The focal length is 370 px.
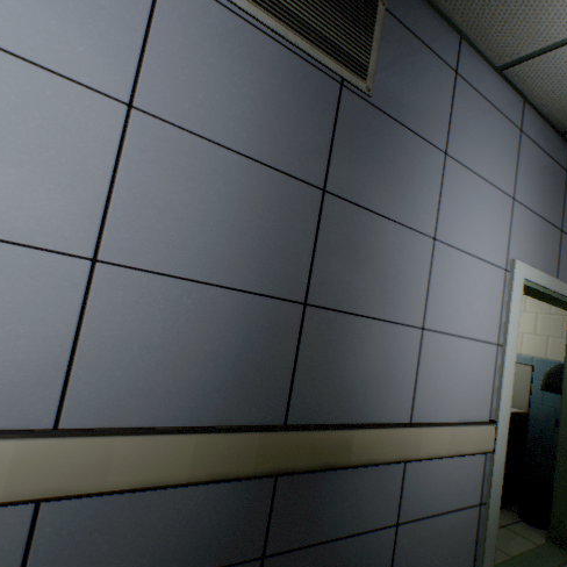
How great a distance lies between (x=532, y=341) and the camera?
4463 millimetres

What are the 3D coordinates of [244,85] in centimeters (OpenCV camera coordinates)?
(-14, -73, 133)

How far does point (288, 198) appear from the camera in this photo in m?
1.47

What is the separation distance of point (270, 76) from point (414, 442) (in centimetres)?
180

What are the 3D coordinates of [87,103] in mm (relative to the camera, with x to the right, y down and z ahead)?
(-570, -523, 1028)

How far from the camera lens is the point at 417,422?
2.01 metres

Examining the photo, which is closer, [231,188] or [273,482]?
[231,188]

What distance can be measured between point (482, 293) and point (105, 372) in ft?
7.14

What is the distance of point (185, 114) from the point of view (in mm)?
1202

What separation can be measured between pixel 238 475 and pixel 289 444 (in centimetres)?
23

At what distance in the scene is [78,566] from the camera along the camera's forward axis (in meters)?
1.08

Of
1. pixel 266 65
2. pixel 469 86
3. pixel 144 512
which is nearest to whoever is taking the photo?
pixel 144 512

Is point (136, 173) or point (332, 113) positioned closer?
point (136, 173)

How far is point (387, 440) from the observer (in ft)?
5.88

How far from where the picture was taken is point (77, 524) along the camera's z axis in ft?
3.51

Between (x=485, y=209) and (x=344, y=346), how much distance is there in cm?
139

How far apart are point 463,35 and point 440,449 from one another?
2298 millimetres

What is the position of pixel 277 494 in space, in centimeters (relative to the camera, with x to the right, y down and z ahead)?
(-3, 82, 149)

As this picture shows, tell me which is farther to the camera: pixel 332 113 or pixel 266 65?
pixel 332 113

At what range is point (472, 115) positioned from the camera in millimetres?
2239

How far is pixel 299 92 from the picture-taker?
4.85 ft

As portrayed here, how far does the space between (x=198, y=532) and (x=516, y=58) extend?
291cm

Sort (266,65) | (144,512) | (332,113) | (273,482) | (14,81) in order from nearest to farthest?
(14,81), (144,512), (266,65), (273,482), (332,113)
